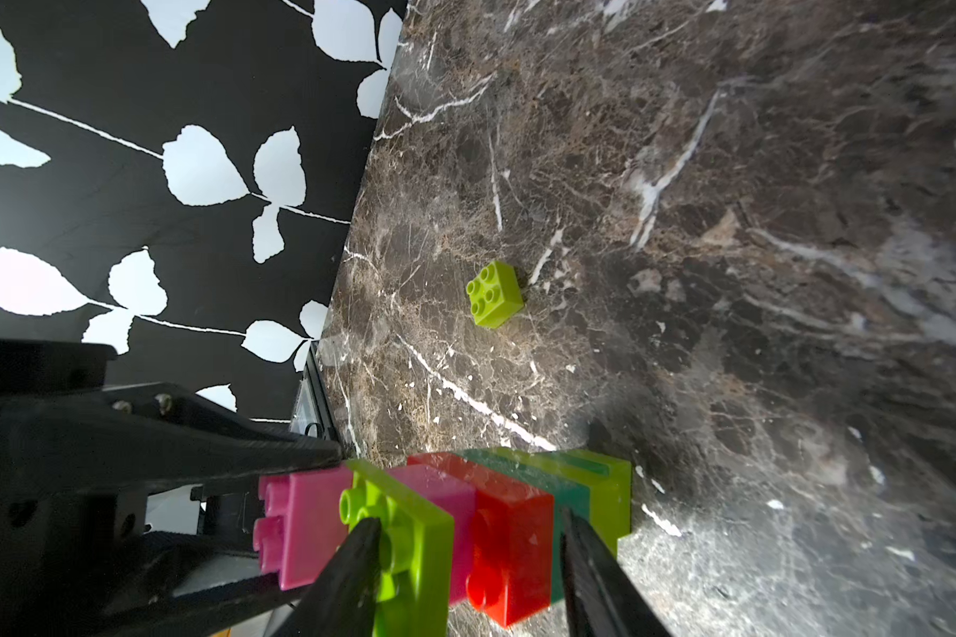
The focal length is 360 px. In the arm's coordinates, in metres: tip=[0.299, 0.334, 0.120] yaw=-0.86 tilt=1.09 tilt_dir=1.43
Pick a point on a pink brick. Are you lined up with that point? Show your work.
Pink brick: at (299, 533)
Where the gripper would land if lowered straight down: (471, 530)
Gap right in the image ≈ -0.051 m
Gap up in the image ≈ -0.006 m
Image right, in the arm's axes = (cos(yaw), sin(yaw)) = (cos(-0.86), sin(-0.86)) = (0.652, -0.758)
Image up, in the arm's axes = (-sin(yaw), cos(yaw)) = (0.758, 0.652)
Move = gap right × image right + gap up × image up = -0.051 × (0.652, -0.758) + (-0.006) × (0.758, 0.652) = (-0.038, 0.035) m
Goal = tip + move = (0.299, 0.334) + (-0.038, 0.035) = (0.261, 0.369) m
Length of the move = √((-0.038)² + 0.035²) = 0.052 m
Lined up (within 0.02 m)? 0.052 ≥ 0.02, so no
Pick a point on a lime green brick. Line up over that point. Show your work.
Lime green brick: at (492, 290)
Where the gripper would land if lowered straight down: (471, 530)
Gap right in the image ≈ -0.083 m (measured in the arm's xy plane; from this camera angle, the point appears right of the landing spot)
Gap up in the image ≈ 0.107 m
Image right, in the arm's axes = (cos(yaw), sin(yaw)) = (cos(-0.86), sin(-0.86)) = (0.652, -0.758)
Image up, in the arm's axes = (-sin(yaw), cos(yaw)) = (0.758, 0.652)
Move = gap right × image right + gap up × image up = -0.083 × (0.652, -0.758) + 0.107 × (0.758, 0.652) = (0.027, 0.133) m
Goal = tip + move = (0.299, 0.334) + (0.027, 0.133) = (0.326, 0.467) m
Length of the move = √(0.027² + 0.133²) = 0.136 m
Lined up before moving (within 0.02 m)? 0.136 ≥ 0.02, so no
